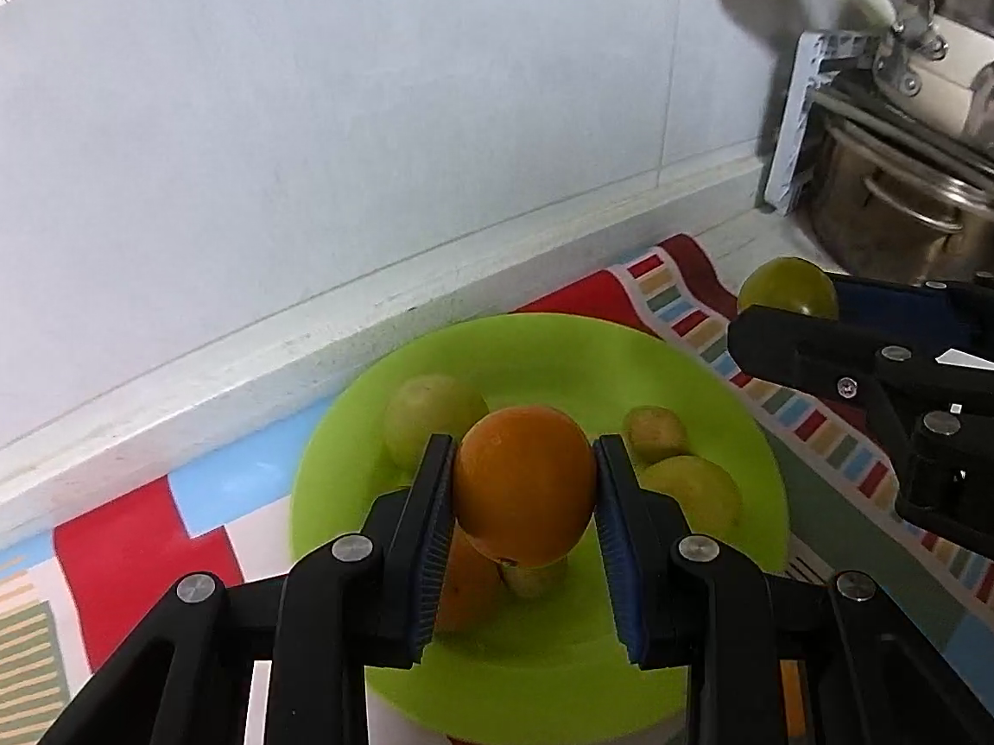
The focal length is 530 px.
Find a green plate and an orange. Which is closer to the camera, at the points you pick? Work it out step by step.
Green plate: pixel (547, 672), depth: about 16.6 cm
Orange: pixel (522, 466), depth: about 9.8 cm
Comparison: 9.8 < 16.6
Closer to the camera: orange
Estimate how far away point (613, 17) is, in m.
0.259
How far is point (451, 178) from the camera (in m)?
0.261
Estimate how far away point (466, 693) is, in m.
0.155
